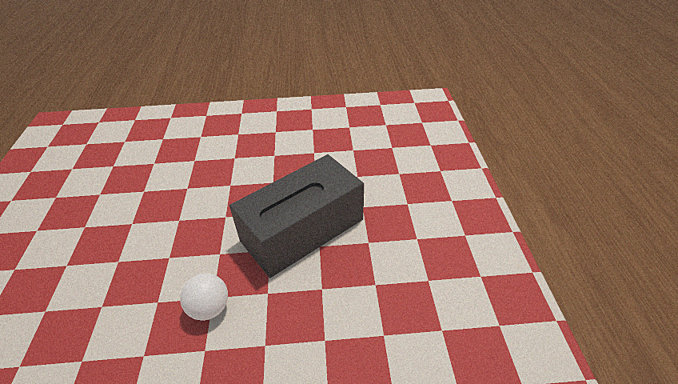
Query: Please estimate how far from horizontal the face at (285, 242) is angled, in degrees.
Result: 90°.
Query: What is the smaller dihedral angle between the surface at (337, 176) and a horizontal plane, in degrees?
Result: 0°.
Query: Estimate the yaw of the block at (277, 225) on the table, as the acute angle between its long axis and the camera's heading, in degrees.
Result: 53°.
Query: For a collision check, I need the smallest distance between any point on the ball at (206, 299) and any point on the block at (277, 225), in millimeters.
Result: 40 millimetres.
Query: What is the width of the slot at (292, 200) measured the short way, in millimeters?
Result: 17 millimetres.
